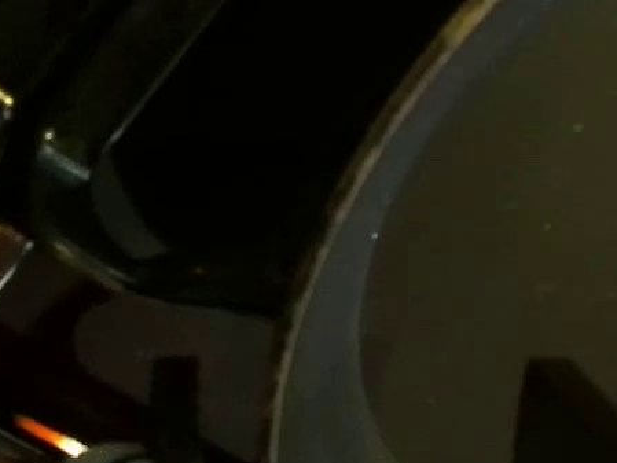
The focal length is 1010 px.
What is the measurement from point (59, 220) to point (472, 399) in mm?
95

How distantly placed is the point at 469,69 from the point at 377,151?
0.048 metres

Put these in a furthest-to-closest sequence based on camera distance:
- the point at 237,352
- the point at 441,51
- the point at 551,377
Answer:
1. the point at 237,352
2. the point at 551,377
3. the point at 441,51

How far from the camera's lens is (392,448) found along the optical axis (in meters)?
0.216

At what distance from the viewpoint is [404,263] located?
0.196 metres

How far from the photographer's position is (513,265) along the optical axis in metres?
0.206

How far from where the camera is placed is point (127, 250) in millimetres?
199

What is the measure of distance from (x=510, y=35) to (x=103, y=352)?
11.0 centimetres

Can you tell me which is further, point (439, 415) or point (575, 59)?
point (439, 415)

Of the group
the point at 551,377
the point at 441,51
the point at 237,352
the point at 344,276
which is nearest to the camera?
the point at 441,51

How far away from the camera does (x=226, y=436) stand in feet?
0.801

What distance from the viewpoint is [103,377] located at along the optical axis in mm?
227

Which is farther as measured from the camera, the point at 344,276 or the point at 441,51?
the point at 344,276

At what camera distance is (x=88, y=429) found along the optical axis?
23.2 centimetres

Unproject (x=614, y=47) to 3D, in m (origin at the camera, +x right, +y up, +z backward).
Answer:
(0.053, 0.032, -0.190)

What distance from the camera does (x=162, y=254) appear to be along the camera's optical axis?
0.206 meters

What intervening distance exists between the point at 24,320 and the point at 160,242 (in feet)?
0.117

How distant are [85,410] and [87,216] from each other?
2.34 inches

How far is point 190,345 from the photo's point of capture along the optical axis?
230 mm

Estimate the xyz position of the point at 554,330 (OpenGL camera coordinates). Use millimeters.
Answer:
(50, -21, -216)

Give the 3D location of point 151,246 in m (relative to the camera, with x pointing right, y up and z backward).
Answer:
(-0.033, -0.003, -0.209)

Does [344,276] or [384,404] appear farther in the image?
[384,404]

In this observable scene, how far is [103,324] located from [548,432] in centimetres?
10.3
